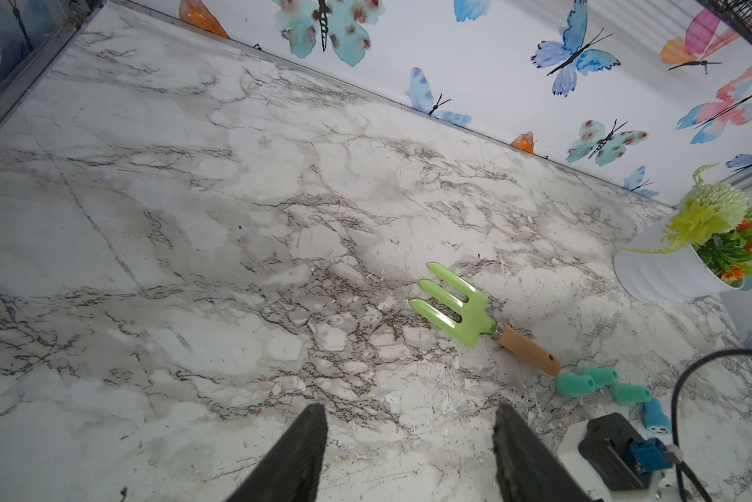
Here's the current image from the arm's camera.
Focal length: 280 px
- Is the green hand fork found on the right side of the jaws from the camera's view?
A) Yes
B) No
- A) Yes
- I need the approach-axis distance from the fingertips to the green hand fork.
A) 20.1 centimetres
B) 10.5 centimetres
C) 38.5 centimetres
D) 5.5 centimetres
- A) 20.1 centimetres
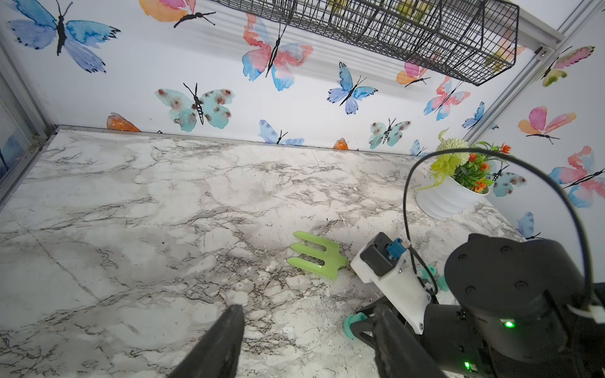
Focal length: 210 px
- Is the green hand fork found on the right side of the jaws from the camera's view?
A) No
B) Yes
- B) Yes
- I need the approach-axis distance from the fingertips to the green hand fork.
A) 35.2 centimetres
B) 90.2 centimetres
C) 56.3 centimetres
D) 22.0 centimetres
- D) 22.0 centimetres
